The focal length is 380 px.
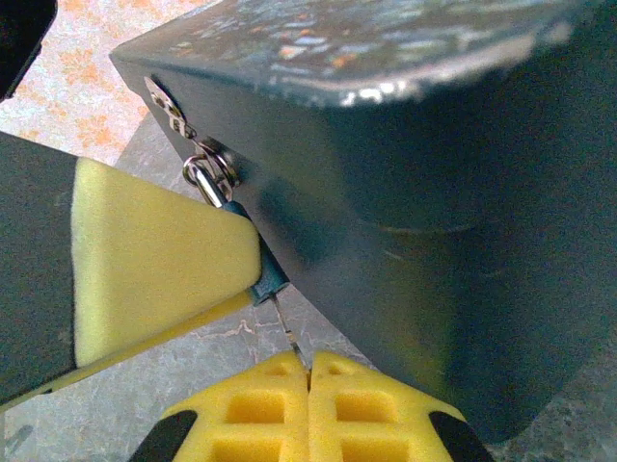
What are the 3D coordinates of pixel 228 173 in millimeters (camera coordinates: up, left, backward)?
(15, 23, -102)

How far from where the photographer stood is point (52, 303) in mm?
60

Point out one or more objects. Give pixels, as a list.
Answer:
- key (286, 325)

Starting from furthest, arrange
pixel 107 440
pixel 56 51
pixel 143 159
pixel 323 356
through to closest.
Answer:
pixel 56 51, pixel 143 159, pixel 107 440, pixel 323 356

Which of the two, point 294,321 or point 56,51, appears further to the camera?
point 56,51

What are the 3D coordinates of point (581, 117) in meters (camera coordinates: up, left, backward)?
(0.013, -0.031, -0.043)

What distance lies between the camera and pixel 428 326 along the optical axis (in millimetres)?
68

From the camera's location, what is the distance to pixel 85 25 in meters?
0.550

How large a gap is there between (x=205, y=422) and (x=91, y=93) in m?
0.652

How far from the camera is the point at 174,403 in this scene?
218 mm

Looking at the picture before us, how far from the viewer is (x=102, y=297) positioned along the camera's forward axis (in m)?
0.063

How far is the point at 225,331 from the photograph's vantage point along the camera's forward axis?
0.217 meters

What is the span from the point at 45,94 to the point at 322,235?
63.7cm

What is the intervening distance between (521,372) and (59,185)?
0.316 feet

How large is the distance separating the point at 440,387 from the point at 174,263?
63 millimetres

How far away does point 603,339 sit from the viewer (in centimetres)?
10.4

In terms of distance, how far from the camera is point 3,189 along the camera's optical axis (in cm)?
6.1

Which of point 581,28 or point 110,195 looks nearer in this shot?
point 581,28
